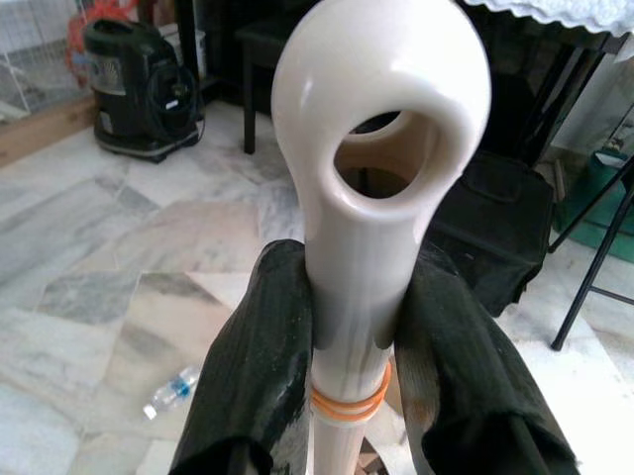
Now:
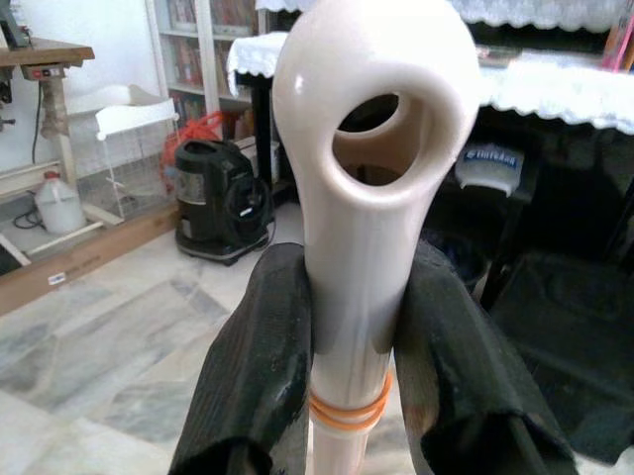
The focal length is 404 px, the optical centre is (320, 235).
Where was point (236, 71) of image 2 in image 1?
out of view
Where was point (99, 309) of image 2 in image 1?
[15, 206]
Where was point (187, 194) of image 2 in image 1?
[103, 82]
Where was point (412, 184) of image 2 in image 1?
moved
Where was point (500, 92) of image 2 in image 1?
out of view
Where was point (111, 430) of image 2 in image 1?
[47, 317]
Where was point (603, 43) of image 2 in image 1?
out of view
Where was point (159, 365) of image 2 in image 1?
[91, 257]
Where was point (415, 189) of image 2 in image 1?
moved
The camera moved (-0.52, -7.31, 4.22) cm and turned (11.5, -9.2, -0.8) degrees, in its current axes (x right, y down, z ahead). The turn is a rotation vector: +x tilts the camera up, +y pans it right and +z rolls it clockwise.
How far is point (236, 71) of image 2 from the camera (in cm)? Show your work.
Same point in image 1: out of view, so can't triangulate
Depth: about 133.4 cm
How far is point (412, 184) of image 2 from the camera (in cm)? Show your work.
Same point in image 1: it moved, so can't triangulate
Depth: about 6.3 cm
